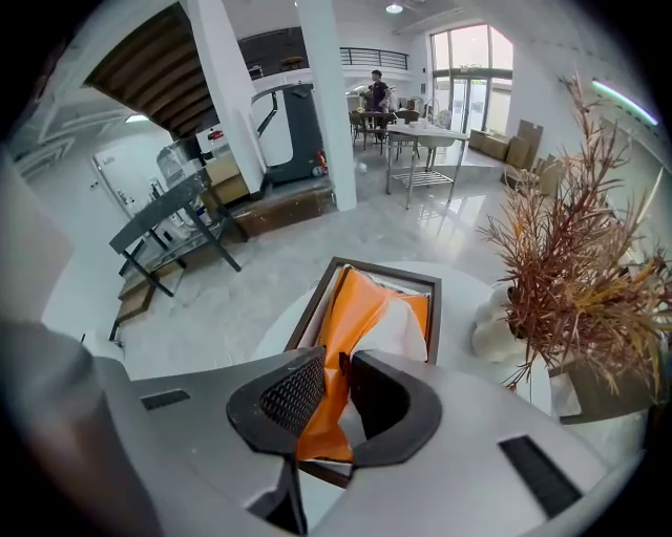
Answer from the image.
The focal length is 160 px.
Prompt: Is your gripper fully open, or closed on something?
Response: Closed on something

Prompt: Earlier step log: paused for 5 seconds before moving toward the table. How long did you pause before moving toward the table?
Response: 5 seconds

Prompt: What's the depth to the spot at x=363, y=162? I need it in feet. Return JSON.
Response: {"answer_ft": 6}

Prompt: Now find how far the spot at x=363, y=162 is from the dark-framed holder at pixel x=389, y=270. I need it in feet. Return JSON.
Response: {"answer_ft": 7}

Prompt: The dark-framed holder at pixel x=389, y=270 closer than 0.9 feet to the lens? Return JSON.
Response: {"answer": true}

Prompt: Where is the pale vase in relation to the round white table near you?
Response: The pale vase is on the round white table.

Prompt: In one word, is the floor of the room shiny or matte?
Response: Shiny

